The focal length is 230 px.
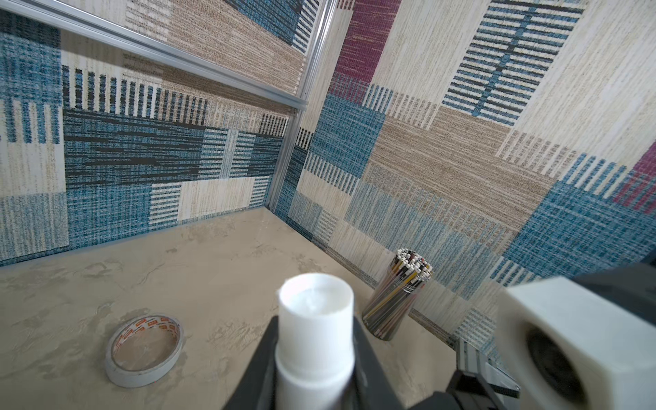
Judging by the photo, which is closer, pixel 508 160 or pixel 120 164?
pixel 120 164

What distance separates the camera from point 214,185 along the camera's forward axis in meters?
0.685

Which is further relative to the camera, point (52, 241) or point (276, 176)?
point (276, 176)

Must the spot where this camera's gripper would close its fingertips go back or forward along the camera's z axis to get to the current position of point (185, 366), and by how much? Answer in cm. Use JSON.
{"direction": "forward", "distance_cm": 25.2}

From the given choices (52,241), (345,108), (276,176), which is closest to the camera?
(52,241)

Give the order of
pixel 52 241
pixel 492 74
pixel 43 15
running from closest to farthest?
pixel 43 15, pixel 52 241, pixel 492 74

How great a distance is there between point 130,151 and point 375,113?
610 mm

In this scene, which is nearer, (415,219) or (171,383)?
(171,383)

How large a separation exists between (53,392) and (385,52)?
2.831 ft

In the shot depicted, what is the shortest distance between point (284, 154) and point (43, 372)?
2.325ft

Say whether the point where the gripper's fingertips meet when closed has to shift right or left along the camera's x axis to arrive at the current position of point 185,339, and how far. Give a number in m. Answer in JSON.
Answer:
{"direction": "left", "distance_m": 0.211}

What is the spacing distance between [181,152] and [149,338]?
37.7cm

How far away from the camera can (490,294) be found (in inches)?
22.74

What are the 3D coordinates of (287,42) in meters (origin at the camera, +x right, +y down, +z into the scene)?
(-0.079, -0.418, 0.658)

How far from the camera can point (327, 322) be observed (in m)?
0.061

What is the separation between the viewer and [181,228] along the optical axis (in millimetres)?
601

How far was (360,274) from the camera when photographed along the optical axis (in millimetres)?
753

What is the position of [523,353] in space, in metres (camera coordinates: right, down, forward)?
(0.074, 0.051, 0.081)

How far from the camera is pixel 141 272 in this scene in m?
0.453

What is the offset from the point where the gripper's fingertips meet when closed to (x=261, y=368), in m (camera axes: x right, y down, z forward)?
(-0.015, -0.004, -0.027)

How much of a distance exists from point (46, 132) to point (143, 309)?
312mm

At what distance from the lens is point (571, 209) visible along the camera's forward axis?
48.2 centimetres

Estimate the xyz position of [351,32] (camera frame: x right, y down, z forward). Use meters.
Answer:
(0.108, -0.459, 0.680)

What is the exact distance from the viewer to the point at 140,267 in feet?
1.515

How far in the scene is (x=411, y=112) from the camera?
0.619 metres

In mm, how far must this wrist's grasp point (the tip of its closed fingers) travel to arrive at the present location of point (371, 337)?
510

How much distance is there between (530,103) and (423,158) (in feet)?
0.761
